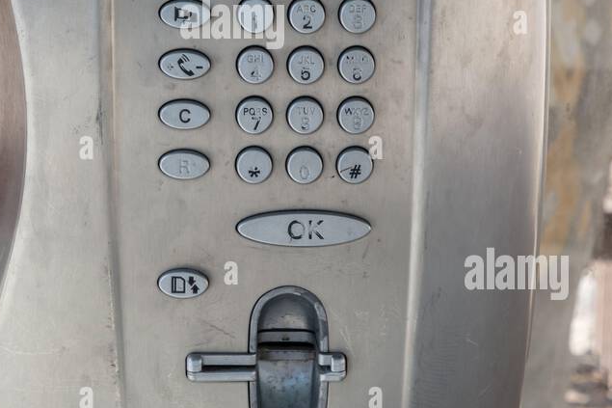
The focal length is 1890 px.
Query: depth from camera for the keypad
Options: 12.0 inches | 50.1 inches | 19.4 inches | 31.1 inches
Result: 31.1 inches
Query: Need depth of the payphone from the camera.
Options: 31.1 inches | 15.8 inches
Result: 31.1 inches
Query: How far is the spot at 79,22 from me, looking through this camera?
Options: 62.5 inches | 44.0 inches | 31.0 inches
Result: 31.0 inches
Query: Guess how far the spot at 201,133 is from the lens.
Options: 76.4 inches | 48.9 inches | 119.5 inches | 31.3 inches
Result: 31.3 inches
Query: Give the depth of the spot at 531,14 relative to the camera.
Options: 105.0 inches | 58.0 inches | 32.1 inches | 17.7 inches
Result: 32.1 inches
